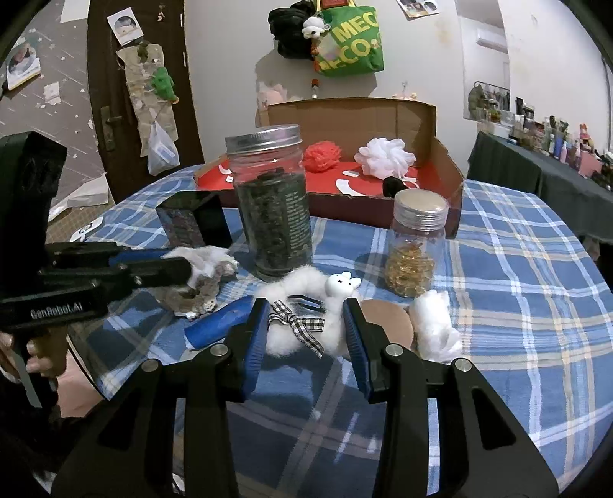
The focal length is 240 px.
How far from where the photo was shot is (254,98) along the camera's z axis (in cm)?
126.1

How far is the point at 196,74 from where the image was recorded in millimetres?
1248

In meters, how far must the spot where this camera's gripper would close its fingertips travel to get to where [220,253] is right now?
0.08

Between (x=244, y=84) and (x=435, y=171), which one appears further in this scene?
(x=244, y=84)

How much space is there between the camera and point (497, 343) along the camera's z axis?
0.397ft

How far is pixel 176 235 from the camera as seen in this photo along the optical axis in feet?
0.78

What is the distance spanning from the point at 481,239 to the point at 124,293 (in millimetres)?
336

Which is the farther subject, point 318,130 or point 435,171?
point 318,130

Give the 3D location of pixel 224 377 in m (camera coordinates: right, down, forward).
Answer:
(-0.027, 0.044, 0.066)

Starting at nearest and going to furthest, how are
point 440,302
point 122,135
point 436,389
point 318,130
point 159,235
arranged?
1. point 436,389
2. point 440,302
3. point 159,235
4. point 318,130
5. point 122,135

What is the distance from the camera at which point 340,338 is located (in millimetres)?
107

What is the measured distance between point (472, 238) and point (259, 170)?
244 millimetres

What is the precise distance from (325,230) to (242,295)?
117mm

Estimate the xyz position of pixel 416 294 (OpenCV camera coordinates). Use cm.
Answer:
(9.2, 4.1, 17.6)

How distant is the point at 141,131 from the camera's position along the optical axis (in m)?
1.03

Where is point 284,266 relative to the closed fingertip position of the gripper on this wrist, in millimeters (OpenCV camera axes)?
(-18, -18, 68)

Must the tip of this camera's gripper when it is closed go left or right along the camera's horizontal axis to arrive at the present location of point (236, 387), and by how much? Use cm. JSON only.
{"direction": "left", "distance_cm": 2.3}

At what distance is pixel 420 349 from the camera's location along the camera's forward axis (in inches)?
5.15

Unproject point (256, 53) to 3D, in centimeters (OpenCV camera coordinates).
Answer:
(-28.9, -115.7, 106.8)

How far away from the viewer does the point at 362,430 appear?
0.10m

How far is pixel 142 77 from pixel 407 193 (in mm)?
1598

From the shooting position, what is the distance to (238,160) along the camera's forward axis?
5.91 inches

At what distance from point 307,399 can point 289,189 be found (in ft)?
0.46

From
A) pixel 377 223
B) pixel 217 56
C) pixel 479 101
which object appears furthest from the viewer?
pixel 217 56

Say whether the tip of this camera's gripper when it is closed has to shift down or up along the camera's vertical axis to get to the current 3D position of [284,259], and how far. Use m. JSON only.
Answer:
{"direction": "up", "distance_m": 0.024}

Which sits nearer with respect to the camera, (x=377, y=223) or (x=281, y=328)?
(x=281, y=328)

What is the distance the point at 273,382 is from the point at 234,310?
60mm
